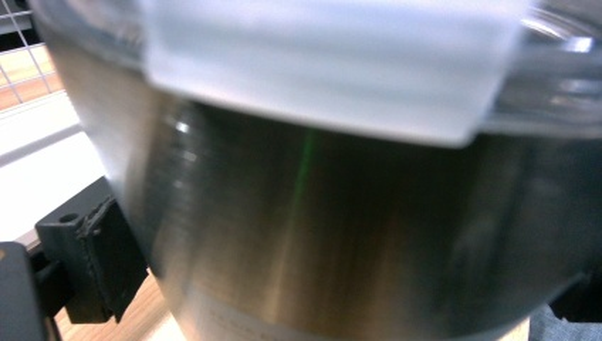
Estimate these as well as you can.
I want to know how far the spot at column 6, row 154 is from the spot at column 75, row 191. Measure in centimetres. 7.4
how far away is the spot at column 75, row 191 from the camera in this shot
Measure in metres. 0.202
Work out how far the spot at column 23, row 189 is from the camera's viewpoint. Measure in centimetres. 20.0
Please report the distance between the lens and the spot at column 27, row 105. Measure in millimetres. 273
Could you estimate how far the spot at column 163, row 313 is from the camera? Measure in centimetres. 15.8
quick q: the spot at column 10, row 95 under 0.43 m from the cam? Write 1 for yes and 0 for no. 1
